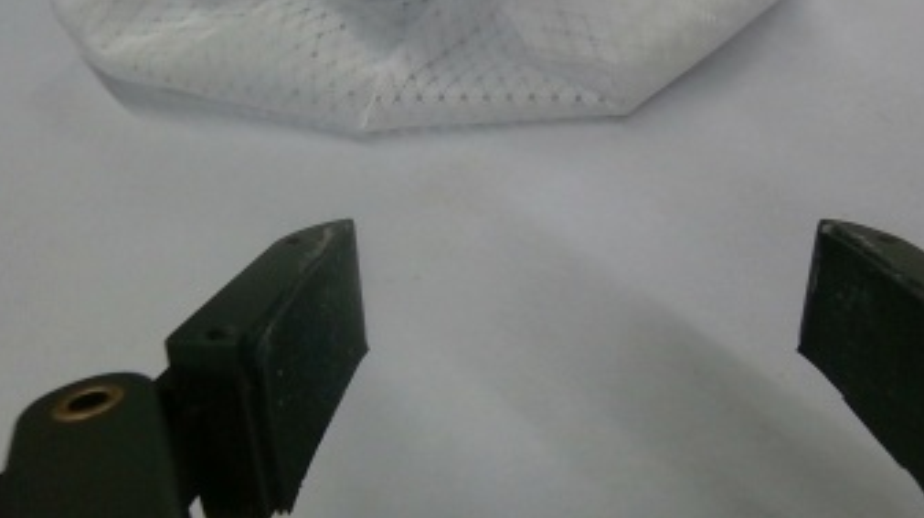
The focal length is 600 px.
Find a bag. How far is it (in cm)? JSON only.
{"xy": [437, 23], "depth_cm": 18.8}
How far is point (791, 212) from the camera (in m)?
0.151
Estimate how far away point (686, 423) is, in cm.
12.9
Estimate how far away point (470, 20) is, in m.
0.188
